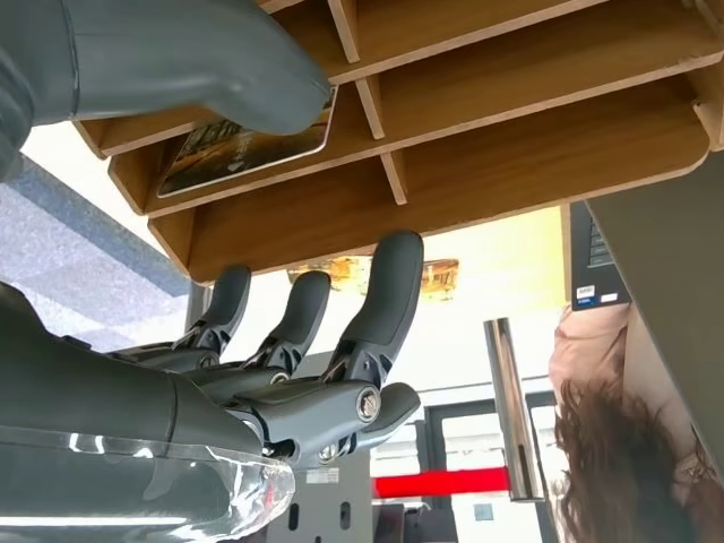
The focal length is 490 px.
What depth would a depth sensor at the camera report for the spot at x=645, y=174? 16.2 centimetres.
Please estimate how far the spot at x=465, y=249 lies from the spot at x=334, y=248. 29.3 centimetres.
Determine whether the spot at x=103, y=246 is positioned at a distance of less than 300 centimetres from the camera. Yes.
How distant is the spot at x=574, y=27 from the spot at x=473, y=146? 4.9 centimetres.
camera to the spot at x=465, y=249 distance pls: 46.1 centimetres.
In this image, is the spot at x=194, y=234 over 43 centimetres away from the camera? No.
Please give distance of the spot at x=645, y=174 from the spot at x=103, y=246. 189.8 centimetres.
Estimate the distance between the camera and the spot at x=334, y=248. 18.9 centimetres.
